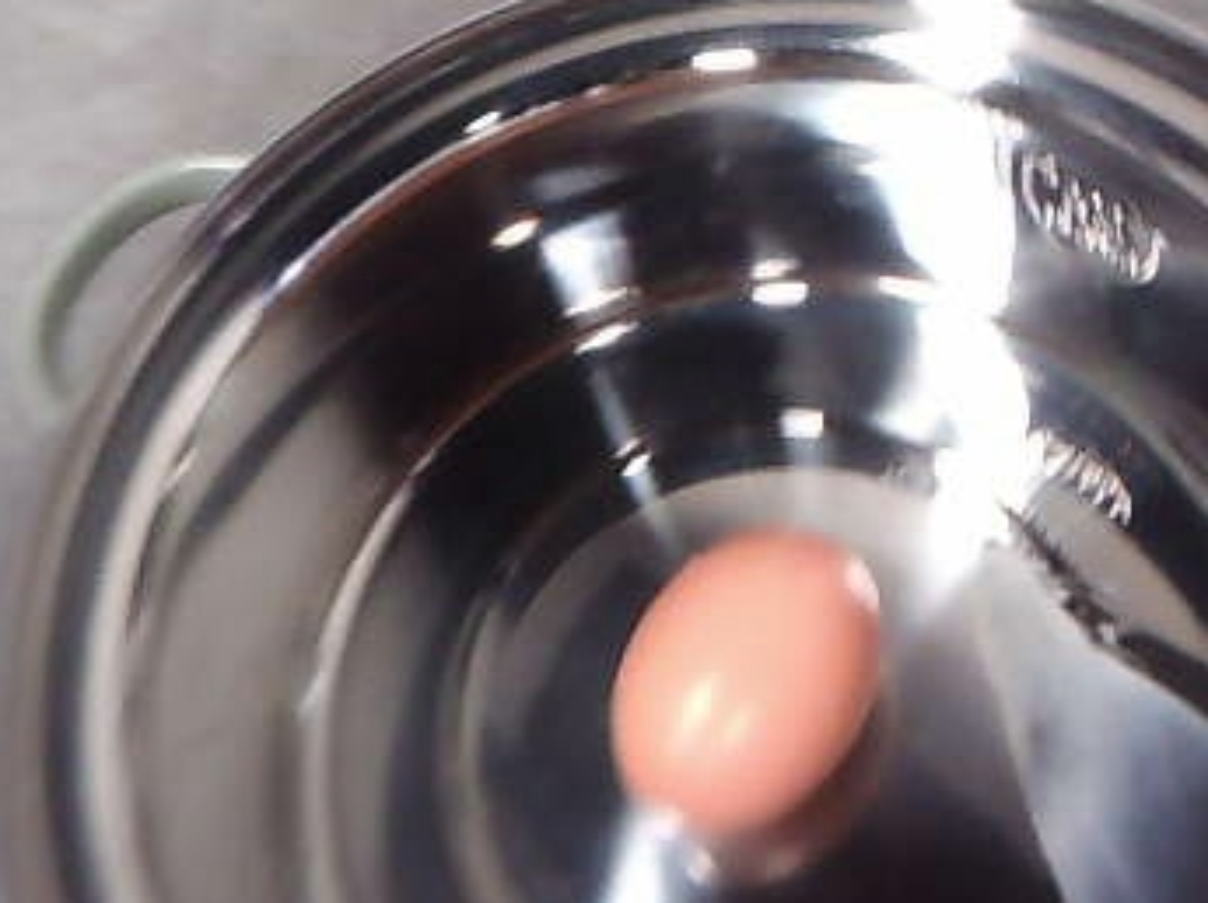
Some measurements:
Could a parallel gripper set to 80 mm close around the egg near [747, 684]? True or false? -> True.
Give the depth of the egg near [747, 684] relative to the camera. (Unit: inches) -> It's 10.8 in away.
